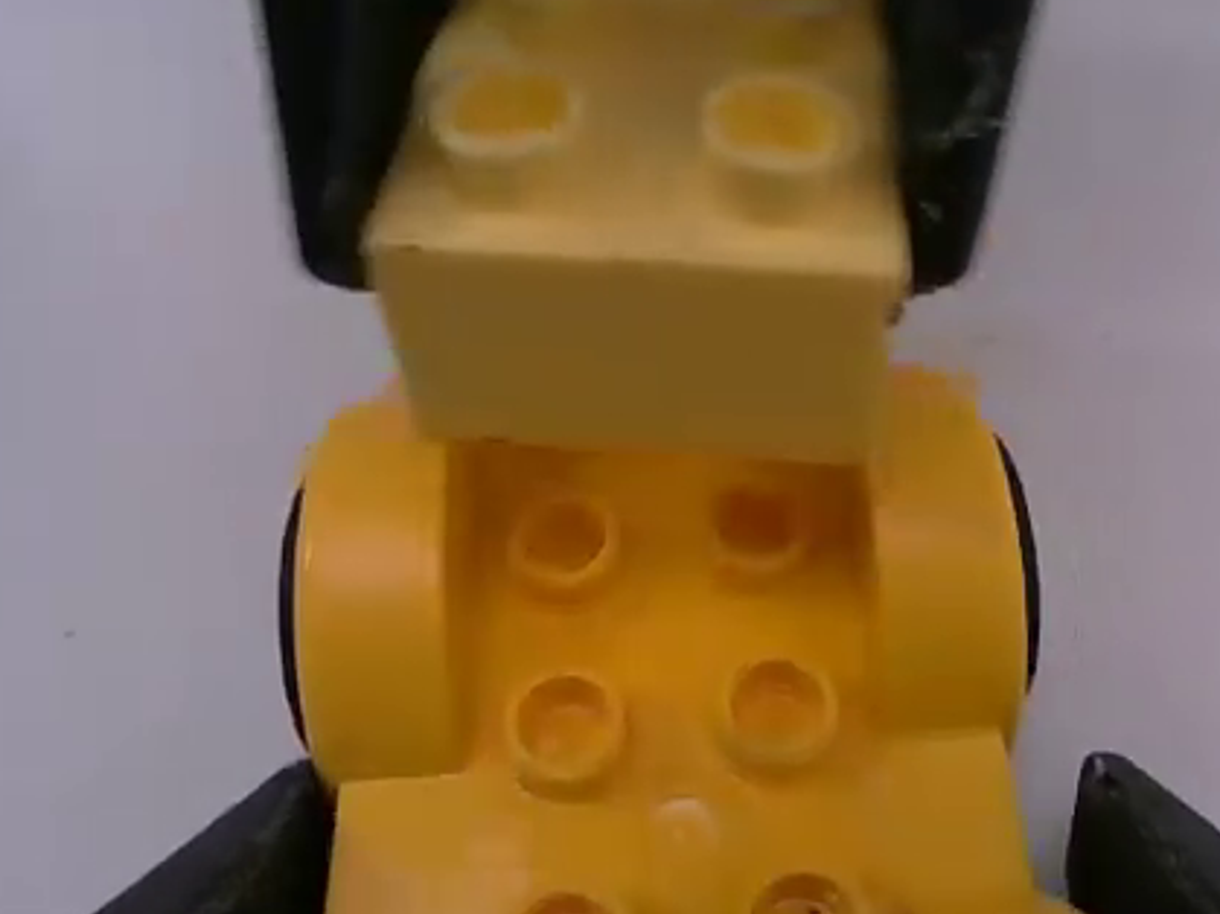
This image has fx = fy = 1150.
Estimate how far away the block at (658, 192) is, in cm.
7.2
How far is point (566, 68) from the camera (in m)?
0.076
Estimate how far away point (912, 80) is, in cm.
6.7
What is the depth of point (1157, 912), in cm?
7.7
